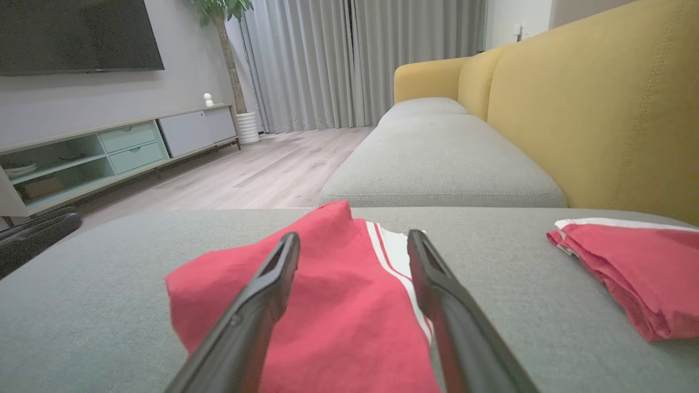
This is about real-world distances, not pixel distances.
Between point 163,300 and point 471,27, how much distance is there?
3688 millimetres

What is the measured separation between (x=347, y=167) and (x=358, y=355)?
2.078 feet

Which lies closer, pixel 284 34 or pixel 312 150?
pixel 312 150

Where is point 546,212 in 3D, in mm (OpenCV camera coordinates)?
(288, -8, 388)

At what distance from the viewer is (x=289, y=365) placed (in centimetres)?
13.8

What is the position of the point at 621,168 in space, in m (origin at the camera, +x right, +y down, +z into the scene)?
(0.467, -0.085, 0.443)

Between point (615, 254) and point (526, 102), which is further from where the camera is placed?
point (526, 102)

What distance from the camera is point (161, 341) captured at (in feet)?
0.759

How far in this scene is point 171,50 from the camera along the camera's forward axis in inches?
98.86

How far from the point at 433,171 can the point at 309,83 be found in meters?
3.453

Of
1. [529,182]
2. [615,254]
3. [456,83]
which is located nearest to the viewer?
[615,254]

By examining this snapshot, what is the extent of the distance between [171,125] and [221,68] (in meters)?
1.441

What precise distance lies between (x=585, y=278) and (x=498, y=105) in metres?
1.157

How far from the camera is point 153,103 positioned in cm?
235.8

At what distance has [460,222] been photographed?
36.1 cm

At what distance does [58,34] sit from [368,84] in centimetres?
281.3

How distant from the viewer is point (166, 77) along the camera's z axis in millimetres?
2474

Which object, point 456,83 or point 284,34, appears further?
point 284,34

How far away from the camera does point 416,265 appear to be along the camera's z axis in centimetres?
9.2

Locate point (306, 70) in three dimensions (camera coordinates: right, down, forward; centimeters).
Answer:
(-56.0, -193.2, 347.8)

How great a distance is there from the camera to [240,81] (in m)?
3.440

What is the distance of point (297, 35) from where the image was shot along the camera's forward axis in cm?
331.9

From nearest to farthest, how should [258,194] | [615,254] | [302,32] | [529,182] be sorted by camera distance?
[615,254] → [529,182] → [258,194] → [302,32]
